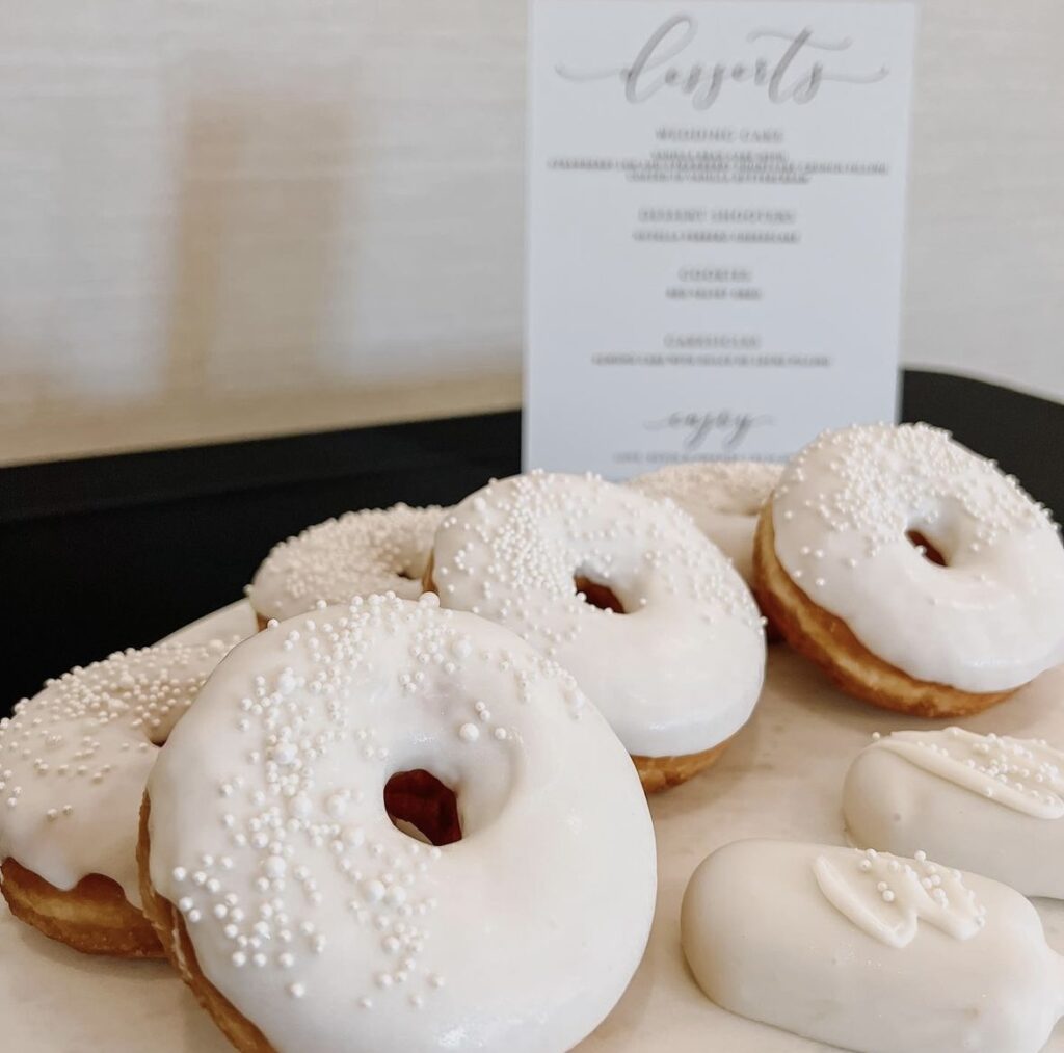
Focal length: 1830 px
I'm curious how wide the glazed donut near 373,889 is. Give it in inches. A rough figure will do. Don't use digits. three inches
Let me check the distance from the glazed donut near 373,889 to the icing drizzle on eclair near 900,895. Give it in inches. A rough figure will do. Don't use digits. four inches
